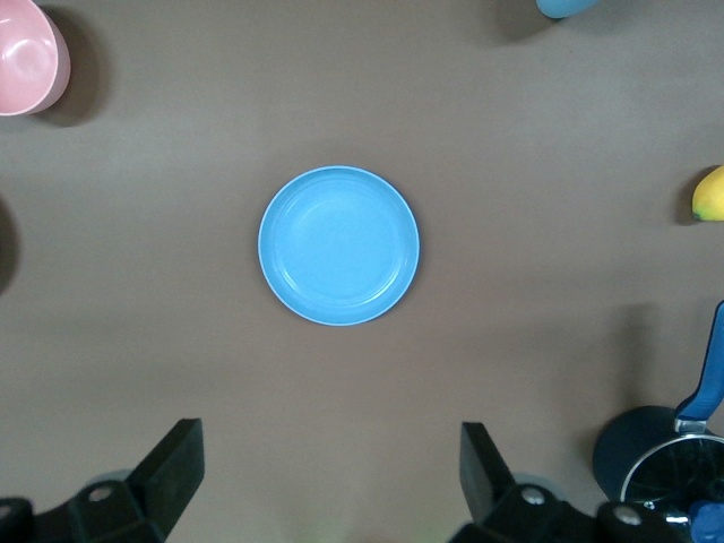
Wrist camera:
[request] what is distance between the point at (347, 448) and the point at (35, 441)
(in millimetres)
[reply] It's about 451 mm.
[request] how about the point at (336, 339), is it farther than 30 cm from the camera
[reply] yes
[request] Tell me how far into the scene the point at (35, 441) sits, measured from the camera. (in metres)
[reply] I'd say 0.626 m.
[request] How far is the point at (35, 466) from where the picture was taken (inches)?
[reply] About 25.0 in from the camera.
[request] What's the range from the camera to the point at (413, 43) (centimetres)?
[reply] Roughly 52.0 cm from the viewpoint.
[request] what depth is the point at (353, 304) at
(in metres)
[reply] The camera is 0.572 m from the point at (353, 304).
